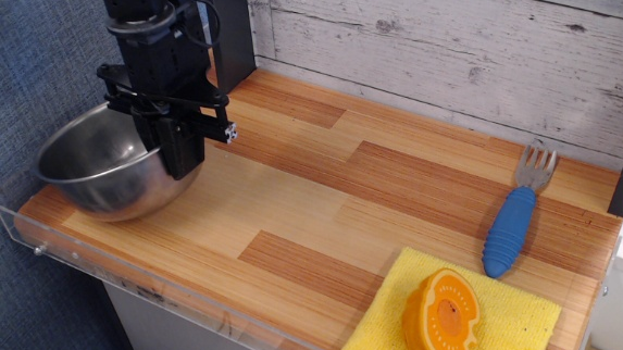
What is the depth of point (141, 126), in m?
0.425
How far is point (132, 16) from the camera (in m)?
0.373
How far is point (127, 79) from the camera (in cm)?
41.9
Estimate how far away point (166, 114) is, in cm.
41.2
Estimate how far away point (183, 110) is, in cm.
41.0
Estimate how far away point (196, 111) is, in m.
0.422
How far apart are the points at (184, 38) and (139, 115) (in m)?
0.058
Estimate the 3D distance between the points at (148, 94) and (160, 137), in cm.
4.0
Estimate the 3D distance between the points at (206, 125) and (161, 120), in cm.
3.1
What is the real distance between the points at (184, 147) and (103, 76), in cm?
7.0
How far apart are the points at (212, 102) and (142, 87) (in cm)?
4.9
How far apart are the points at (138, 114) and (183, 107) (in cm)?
3.2
